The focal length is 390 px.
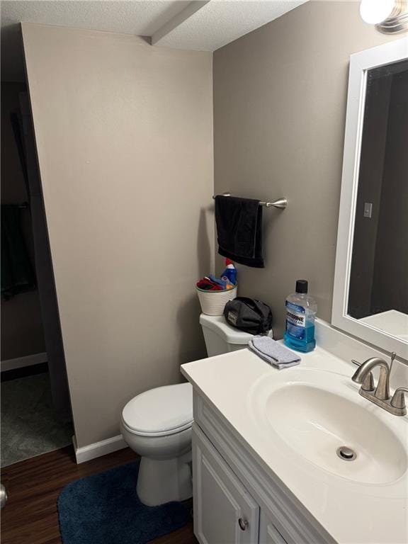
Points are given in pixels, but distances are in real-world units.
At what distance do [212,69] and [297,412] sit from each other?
1.62 m

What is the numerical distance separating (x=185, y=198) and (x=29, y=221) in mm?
1412

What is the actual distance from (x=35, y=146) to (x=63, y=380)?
129 cm

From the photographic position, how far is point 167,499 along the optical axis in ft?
5.91

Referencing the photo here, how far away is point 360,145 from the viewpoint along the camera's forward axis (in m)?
1.24

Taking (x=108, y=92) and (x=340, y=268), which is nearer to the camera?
(x=340, y=268)

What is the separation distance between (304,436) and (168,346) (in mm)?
1123

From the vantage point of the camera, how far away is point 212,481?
130 centimetres

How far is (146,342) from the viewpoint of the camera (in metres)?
2.12

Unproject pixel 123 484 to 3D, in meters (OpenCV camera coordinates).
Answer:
(-0.39, 1.03, 1.92)

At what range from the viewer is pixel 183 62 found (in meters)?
1.87

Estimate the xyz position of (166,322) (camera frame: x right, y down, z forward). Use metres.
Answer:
(-0.20, 0.28, 2.15)

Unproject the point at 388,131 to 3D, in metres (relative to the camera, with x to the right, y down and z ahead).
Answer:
(0.54, -0.41, 1.16)

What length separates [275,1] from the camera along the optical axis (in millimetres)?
1331

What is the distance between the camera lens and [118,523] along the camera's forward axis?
1.71 metres

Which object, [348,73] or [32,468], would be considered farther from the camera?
[32,468]

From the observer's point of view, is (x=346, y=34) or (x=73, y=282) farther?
(x=73, y=282)

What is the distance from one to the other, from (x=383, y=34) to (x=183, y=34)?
859 millimetres

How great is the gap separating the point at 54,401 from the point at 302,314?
1.63m

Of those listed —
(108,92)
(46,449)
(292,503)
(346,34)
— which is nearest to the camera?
(292,503)

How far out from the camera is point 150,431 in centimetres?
165

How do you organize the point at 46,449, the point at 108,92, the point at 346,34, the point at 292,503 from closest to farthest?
the point at 292,503, the point at 346,34, the point at 108,92, the point at 46,449

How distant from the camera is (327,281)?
143 centimetres
